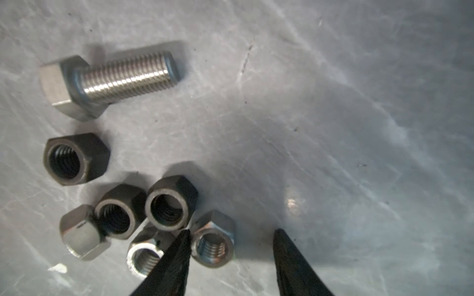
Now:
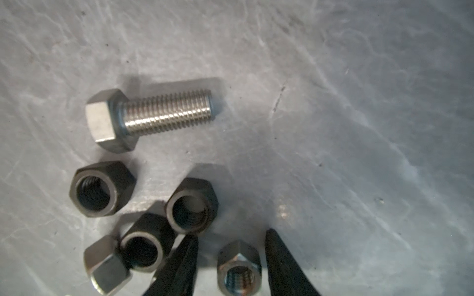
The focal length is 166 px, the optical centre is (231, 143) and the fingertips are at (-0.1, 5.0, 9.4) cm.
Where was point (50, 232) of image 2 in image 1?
[38, 204]
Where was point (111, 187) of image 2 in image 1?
[80, 155]
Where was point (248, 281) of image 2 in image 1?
[222, 251]
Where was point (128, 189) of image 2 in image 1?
[98, 158]
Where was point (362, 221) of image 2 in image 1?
[344, 189]
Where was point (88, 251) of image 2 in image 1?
[64, 218]
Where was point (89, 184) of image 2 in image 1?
[64, 155]
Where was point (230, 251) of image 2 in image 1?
[204, 220]
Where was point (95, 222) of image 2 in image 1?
[77, 194]
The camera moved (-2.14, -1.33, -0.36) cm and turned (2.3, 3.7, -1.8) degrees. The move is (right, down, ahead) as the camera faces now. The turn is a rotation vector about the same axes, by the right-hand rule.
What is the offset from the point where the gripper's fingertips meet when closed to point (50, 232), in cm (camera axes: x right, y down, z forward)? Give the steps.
In image 1: (38, 204)
Lens distortion: small
Without the rotation = (38, 204) rotated by (-2.3, -3.7, 1.8) degrees = (5, 210)
Shift in x = 5 - 50 = -45 px
Pixels from centre = 5 - 231 = -226 px
Depth = (focal length · move right - pixels from centre · move ahead) / shift = (166 · (-2.14) - (-226) · (-0.36)) / (-45) = (-355.24 - 81.36) / (-45) = -436.6 / (-45) = 9.7 cm
Right of the camera ≈ -10.6 cm
Down from the camera ≈ 4.9 cm
Offset = (right, down, depth) - fingertips = (-10.6, 4.9, 9.7) - (-0.1, 5.0, 9.4) = (-10.5, -0.1, 0.3) cm
Between the fingers? no
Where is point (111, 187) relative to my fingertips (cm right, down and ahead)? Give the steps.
In image 1: (80, 155)
Lens distortion: small
Without the rotation = (80, 155) rotated by (-2.3, -3.7, 1.8) degrees = (58, 157)
Shift in x = 58 - 111 = -53 px
Pixels from centre = 58 - 231 = -173 px
Depth = (focal length · move right - pixels from centre · move ahead) / shift = (166 · (-2.14) - (-173) · (-0.36)) / (-53) = (-355.24 - 62.28) / (-53) = -417.52 / (-53) = 7.9 cm
Right of the camera = (x - centre x) · depth / focal length = (111 - 231) · 7.9 / 166 = -5.7 cm
Down from the camera = (y - centre y) · depth / focal length = (187 - 143) · 7.9 / 166 = 2.1 cm
Offset = (right, down, depth) - fingertips = (-5.7, 2.1, 7.9) - (-0.1, 5.0, 9.4) = (-5.6, -2.9, -1.5) cm
Between the fingers? no
